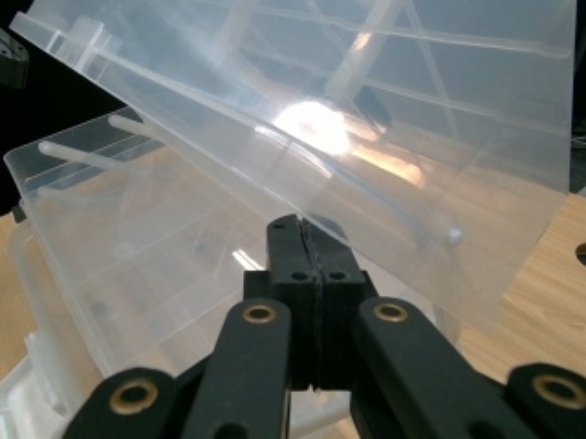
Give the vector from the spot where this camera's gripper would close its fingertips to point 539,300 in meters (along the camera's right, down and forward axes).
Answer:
(0.214, 0.063, 0.249)

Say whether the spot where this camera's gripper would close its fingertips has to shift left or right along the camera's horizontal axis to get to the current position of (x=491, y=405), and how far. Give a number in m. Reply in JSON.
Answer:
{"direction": "right", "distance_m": 0.023}

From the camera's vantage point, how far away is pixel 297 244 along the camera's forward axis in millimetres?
94

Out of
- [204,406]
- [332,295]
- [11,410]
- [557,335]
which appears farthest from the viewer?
[557,335]

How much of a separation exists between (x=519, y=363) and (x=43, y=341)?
0.34 m

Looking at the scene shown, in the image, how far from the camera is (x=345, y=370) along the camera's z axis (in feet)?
0.26

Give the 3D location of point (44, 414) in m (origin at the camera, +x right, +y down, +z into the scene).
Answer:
(-0.151, 0.118, 0.229)

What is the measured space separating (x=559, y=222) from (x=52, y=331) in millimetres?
482

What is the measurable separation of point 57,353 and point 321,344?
0.746 feet

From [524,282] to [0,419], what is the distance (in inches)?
16.66

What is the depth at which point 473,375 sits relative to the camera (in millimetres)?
56

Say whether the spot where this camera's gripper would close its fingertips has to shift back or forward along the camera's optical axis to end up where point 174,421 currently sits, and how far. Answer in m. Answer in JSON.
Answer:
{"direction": "back", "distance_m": 0.061}

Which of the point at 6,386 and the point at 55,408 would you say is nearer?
the point at 55,408

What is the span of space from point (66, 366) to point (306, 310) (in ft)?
0.74

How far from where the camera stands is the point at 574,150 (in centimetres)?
168.6

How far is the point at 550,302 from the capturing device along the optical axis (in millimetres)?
359

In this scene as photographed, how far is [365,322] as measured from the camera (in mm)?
69

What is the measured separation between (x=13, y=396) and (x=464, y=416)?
297 millimetres

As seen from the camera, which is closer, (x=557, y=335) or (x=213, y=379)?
(x=213, y=379)

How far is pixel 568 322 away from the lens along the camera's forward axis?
1.125ft

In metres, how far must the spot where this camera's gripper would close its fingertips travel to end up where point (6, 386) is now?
0.25

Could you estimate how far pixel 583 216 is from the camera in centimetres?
44.0

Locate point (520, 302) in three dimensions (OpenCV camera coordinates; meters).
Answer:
(0.199, 0.073, 0.360)

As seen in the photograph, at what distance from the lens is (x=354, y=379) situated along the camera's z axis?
0.07 m

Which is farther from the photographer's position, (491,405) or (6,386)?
(6,386)

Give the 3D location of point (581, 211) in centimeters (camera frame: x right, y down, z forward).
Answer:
(30.9, -0.9, 44.7)

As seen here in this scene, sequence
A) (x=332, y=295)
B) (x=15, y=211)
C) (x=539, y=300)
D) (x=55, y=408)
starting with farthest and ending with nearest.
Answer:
(x=15, y=211) > (x=539, y=300) > (x=55, y=408) > (x=332, y=295)
